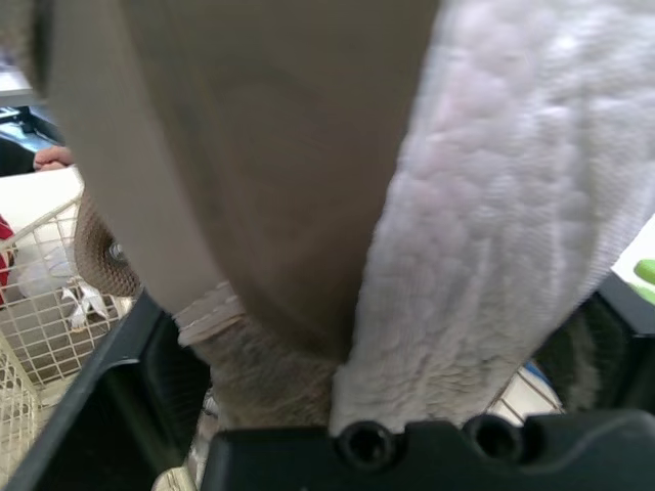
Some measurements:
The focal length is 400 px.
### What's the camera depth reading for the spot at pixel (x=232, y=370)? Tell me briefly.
Around 0.067 m.

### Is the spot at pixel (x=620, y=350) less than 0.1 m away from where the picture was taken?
yes

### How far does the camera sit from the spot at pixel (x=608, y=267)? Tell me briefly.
Maybe 0.062 m.

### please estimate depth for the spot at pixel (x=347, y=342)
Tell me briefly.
Somewhere near 0.066 m.

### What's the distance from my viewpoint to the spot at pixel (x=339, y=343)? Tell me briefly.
The camera is 0.066 m from the spot at pixel (x=339, y=343).

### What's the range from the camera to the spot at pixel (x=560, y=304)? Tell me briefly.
Estimated at 0.063 m.

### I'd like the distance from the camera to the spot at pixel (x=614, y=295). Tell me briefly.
Maybe 0.066 m.

